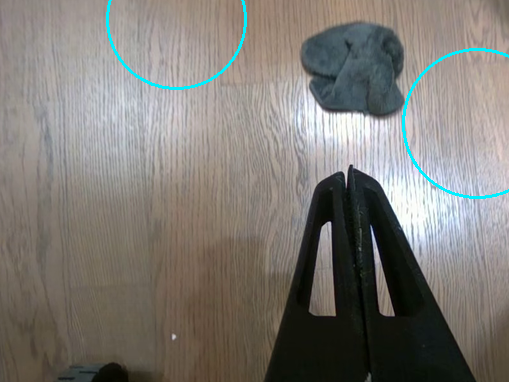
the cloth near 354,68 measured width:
14.7 centimeters
